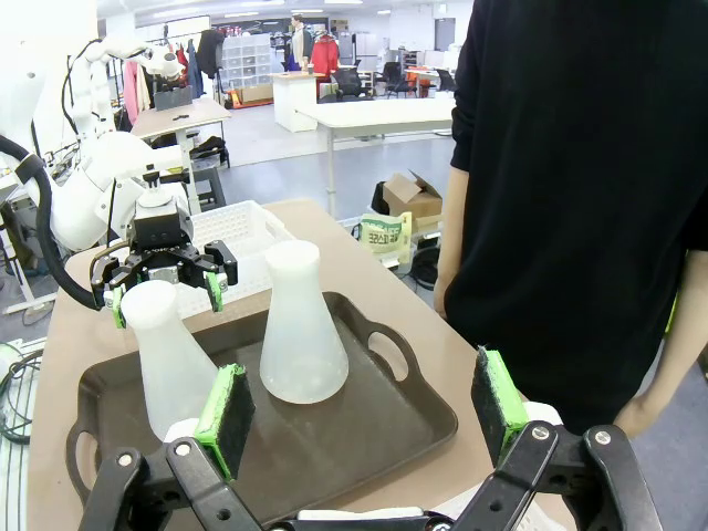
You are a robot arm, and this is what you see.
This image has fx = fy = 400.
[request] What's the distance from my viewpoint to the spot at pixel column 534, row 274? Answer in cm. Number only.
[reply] 44.0
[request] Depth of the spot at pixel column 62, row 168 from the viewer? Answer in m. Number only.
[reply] 1.836
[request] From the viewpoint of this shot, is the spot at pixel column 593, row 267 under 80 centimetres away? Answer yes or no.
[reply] yes
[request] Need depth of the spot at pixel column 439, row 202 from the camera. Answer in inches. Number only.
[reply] 83.1
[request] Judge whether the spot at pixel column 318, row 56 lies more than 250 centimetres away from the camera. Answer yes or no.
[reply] yes
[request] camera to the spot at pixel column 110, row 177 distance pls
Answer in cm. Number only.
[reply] 40.0
